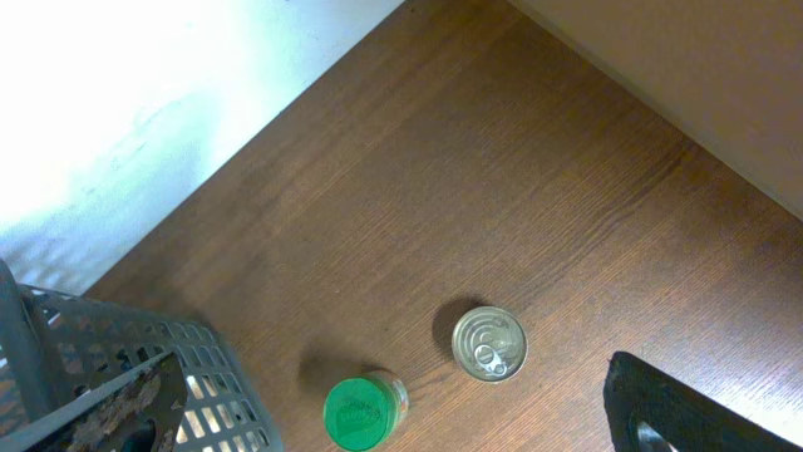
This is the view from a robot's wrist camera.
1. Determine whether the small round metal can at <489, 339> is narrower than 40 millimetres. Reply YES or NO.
NO
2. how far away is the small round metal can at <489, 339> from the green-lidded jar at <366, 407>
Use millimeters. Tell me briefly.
Around 139 millimetres, point to point.
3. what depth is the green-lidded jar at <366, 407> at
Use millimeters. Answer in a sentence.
The camera is 379 millimetres from the green-lidded jar at <366, 407>.
